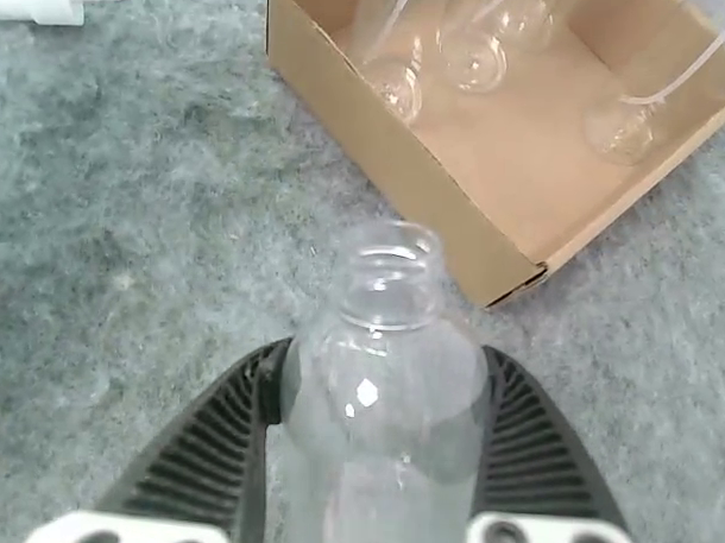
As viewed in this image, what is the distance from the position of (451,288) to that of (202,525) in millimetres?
166

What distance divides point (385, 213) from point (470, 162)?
0.051 meters

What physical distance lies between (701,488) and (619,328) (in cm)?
7.3

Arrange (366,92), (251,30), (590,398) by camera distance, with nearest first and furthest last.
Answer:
(366,92) < (590,398) < (251,30)

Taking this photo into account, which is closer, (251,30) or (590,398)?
(590,398)

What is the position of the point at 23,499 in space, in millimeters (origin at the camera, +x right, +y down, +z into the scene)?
(-110, 74, 176)

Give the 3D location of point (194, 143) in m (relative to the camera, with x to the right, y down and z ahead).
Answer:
(-0.071, -0.054, 0.230)

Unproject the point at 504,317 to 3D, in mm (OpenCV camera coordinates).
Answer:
(61, 20, 230)

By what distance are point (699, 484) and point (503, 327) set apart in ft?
0.343

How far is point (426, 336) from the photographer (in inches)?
4.74

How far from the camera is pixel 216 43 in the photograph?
24.9 cm

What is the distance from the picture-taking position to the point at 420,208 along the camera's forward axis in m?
0.215

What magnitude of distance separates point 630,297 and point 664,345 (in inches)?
1.01

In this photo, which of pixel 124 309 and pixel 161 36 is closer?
pixel 124 309

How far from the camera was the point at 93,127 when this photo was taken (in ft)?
0.733

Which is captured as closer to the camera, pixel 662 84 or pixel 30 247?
pixel 30 247

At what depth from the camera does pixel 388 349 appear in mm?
119

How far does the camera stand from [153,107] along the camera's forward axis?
0.760ft

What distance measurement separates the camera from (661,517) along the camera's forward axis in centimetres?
21.4

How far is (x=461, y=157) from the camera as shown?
0.252 meters

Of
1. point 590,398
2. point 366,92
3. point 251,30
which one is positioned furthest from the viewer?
point 251,30

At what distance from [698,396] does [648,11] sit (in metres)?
0.181

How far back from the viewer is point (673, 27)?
24.8 centimetres
